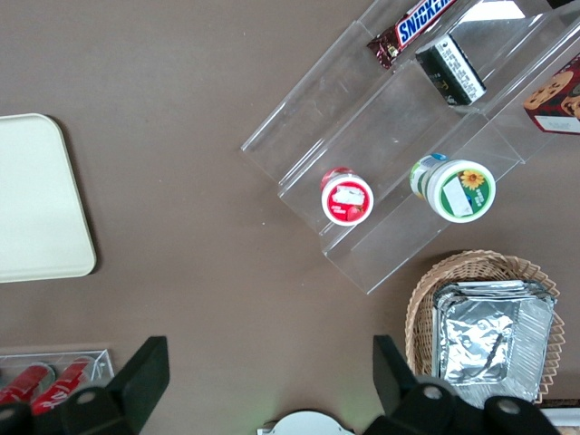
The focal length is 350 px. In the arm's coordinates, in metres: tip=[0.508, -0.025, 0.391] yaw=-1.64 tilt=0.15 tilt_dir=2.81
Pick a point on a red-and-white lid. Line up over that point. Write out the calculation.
Red-and-white lid: pixel (346, 196)
Where the gripper would land: (298, 182)
Offset right in the image ~ 0.056 m
Offset up in the image ~ 0.015 m (measured in the arm's xy plane; from this camera angle, the point appears below the landing spot)
Image right, in the arm's axes = (cos(yaw), sin(yaw)) = (cos(-1.64), sin(-1.64)) = (-0.069, -0.998)
Image up, in the arm's axes = (-sin(yaw), cos(yaw)) = (0.998, -0.069)
Move = offset right * image right + offset up * image up = 0.056 * (-0.069, -0.998) + 0.015 * (0.998, -0.069) = (0.011, -0.057) m
New position = tip + move = (0.508, -0.025) + (0.011, -0.057) = (0.519, -0.082) m
Distance to move = sqrt(0.011**2 + (-0.057)**2) = 0.058 m
Already lined up (within 0.02 m)? 0.058 >= 0.02, so no
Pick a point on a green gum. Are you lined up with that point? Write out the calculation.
Green gum: pixel (457, 188)
Where the gripper would land: (298, 182)
Offset right in the image ~ 0.144 m
Offset up in the image ~ 0.033 m
Image right, in the arm's axes = (cos(yaw), sin(yaw)) = (cos(-1.64), sin(-1.64)) = (-0.069, -0.998)
Image up, in the arm's axes = (-sin(yaw), cos(yaw)) = (0.998, -0.069)
Move = offset right * image right + offset up * image up = 0.144 * (-0.069, -0.998) + 0.033 * (0.998, -0.069) = (0.023, -0.146) m
New position = tip + move = (0.508, -0.025) + (0.023, -0.146) = (0.531, -0.171) m
Distance to move = sqrt(0.023**2 + (-0.146)**2) = 0.148 m
Lined up (within 0.02 m)? 0.148 >= 0.02, so no
